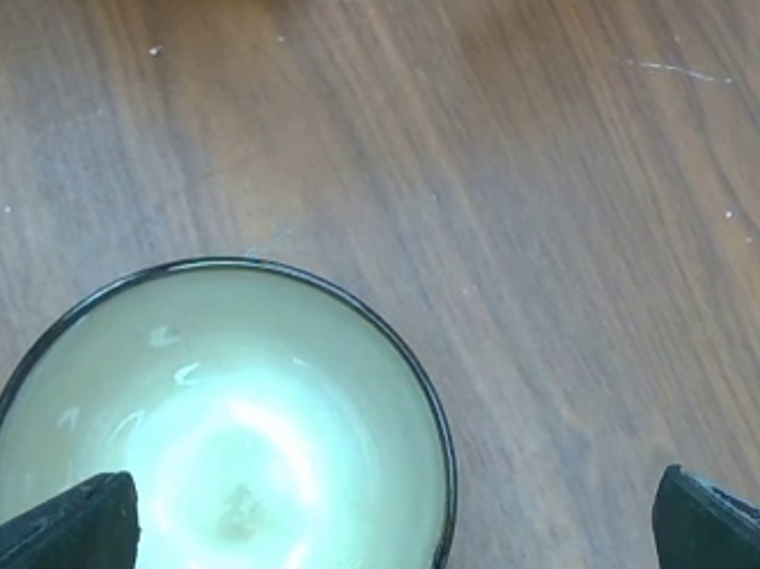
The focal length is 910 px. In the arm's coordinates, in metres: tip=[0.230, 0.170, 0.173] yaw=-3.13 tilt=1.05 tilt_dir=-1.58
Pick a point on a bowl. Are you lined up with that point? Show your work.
Bowl: at (274, 421)
Where the gripper would land if lowered vertically: (380, 515)
Offset right in the image ≈ -0.035 m
Offset up in the image ≈ 0.031 m
Image right, in the arm's axes = (cos(yaw), sin(yaw)) = (cos(-3.13), sin(-3.13)) = (-1.000, -0.012)
Image up, in the arm's axes = (-sin(yaw), cos(yaw)) = (0.012, -1.000)
Move = offset right × image right + offset up × image up = -0.035 × (-1.000, -0.012) + 0.031 × (0.012, -1.000) = (0.035, -0.031) m
Goal = tip + move = (0.230, 0.170) + (0.035, -0.031) = (0.265, 0.139) m
Length of the move = √(0.035² + (-0.031)²) = 0.047 m
Lined up (within 0.02 m)? 0.047 ≥ 0.02, so no
